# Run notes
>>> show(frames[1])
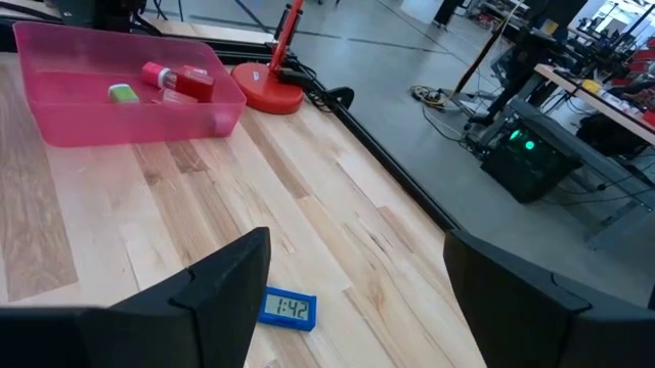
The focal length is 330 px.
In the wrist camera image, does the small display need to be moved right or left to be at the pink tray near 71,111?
left
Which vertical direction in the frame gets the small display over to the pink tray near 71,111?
up
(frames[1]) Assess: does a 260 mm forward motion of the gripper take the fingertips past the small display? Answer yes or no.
yes
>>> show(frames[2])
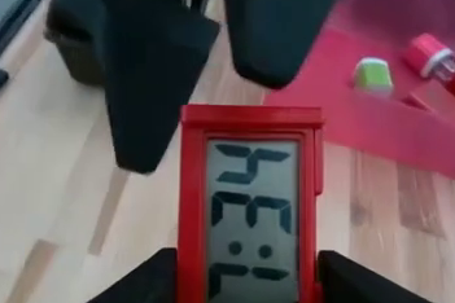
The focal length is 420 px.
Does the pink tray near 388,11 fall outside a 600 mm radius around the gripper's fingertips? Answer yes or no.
no
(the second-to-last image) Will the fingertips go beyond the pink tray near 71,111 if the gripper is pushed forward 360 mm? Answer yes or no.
yes
